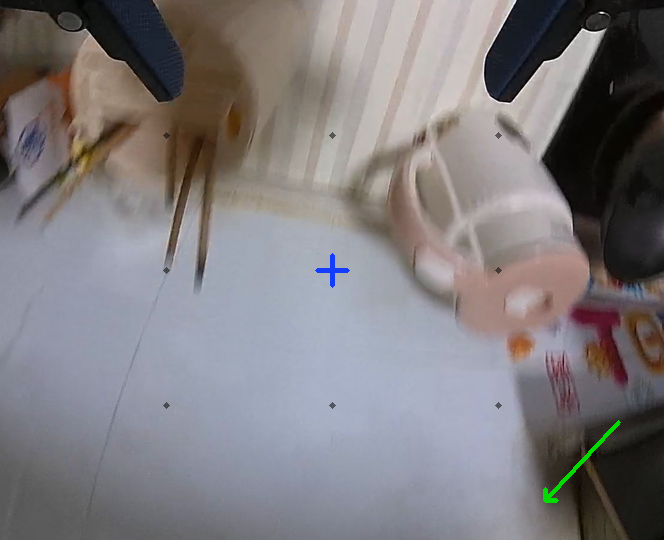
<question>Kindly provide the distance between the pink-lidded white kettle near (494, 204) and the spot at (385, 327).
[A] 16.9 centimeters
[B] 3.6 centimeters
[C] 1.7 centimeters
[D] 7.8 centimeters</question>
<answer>A</answer>
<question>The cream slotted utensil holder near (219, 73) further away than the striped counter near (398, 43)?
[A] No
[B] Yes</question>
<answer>A</answer>
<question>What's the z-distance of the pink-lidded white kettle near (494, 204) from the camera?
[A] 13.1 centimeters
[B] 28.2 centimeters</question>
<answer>B</answer>
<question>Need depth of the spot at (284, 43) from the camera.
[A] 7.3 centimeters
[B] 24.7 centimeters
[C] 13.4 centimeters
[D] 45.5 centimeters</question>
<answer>B</answer>
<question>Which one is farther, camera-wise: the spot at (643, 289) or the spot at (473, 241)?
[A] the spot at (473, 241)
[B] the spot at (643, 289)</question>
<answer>B</answer>
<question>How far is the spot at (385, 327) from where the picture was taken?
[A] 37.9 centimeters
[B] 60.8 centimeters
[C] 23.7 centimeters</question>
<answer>A</answer>
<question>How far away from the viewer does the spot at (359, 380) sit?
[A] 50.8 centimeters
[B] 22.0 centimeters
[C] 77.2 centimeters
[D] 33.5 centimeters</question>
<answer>D</answer>
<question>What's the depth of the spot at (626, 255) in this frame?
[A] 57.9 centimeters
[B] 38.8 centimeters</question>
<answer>B</answer>
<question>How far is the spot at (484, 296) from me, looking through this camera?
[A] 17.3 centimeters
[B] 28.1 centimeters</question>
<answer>B</answer>
